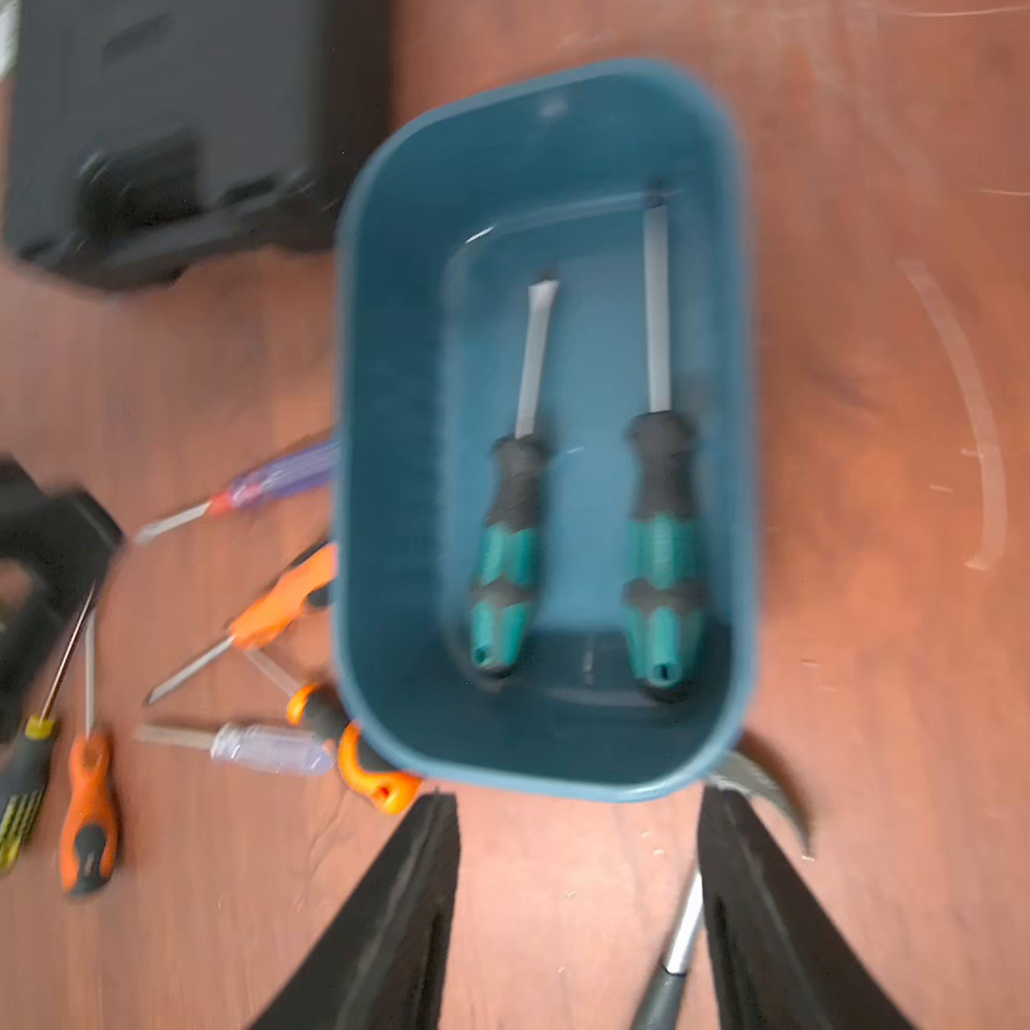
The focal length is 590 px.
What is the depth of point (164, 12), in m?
0.292
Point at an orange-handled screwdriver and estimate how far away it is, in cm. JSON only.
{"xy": [91, 822], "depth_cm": 34.7}
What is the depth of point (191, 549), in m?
0.352
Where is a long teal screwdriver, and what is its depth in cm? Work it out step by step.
Pixel: (507, 565)
Endpoints: (491, 674), (554, 275)
Apparent size = √((554 − 491)² + (674 − 275)²) = 404 px
Real size ≈ 17.3 cm
Distance = focal length × real size / apparent size = 590 × 17.3 / 404 = 25.3 cm
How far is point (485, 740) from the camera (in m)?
0.232
